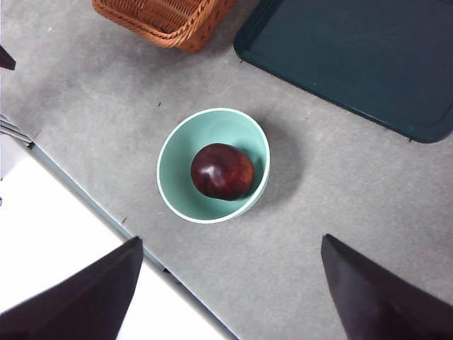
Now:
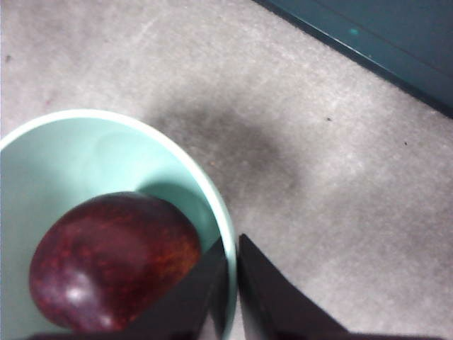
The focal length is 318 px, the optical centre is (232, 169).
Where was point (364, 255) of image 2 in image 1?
[324, 171]
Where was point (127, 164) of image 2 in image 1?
[221, 137]
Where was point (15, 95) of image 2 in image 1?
[161, 119]
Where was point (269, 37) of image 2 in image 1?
[281, 89]
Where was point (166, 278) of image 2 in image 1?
[242, 164]
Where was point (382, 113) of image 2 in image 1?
[328, 114]
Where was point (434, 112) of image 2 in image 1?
[349, 112]
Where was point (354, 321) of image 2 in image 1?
[321, 199]
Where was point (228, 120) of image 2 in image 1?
[264, 122]
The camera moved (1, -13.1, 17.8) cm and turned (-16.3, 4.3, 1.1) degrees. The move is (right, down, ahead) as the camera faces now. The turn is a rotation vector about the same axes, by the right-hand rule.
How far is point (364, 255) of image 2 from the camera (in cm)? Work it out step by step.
In image 1: (324, 171)
Lens distortion: small
Without the rotation = (324, 171) rotated by (16.3, -4.3, -1.1) degrees = (301, 77)
Shift in y = 77 - 255 = -178 px
Pixels from centre = 77 - 169 = -92 px
Depth = (focal length * move down - pixels from centre * move ahead) / shift = (318 * (-13.1) - (-92) * 17.8) / (-178) = (-4165.8 - (-1637.6)) / (-178) = -2528.2 / (-178) = 14.2 cm
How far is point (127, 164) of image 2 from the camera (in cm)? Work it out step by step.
In image 1: (221, 137)
Lens distortion: small
Without the rotation = (221, 137) rotated by (16.3, -4.3, -1.1) degrees = (194, 40)
Shift in y = 40 - 164 = -124 px
Pixels from centre = 40 - 169 = -129 px
Depth = (focal length * move down - pixels from centre * move ahead) / shift = (318 * (-13.1) - (-129) * 17.8) / (-124) = (-4165.8 - (-2296.2)) / (-124) = -1869.6 / (-124) = 15.1 cm
